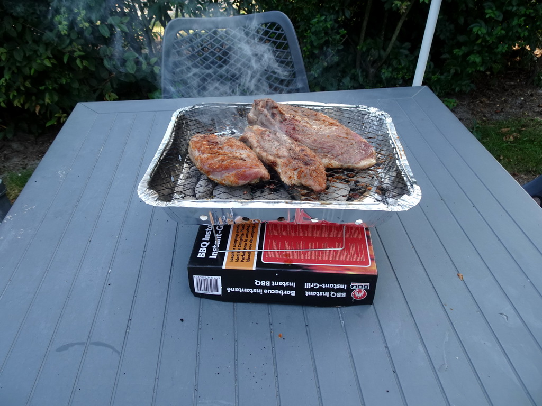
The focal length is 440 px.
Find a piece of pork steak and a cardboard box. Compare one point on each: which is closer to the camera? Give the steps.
Piece of pork steak: at (315, 133), depth ~ 53.6 cm
Cardboard box: at (284, 264), depth ~ 43.7 cm
Comparison: 43.7 < 53.6
Closer to the camera: cardboard box
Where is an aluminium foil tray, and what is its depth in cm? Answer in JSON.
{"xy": [274, 195], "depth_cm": 47.0}
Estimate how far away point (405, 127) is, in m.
0.697
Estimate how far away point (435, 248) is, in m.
0.501
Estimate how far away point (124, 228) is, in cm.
53.8
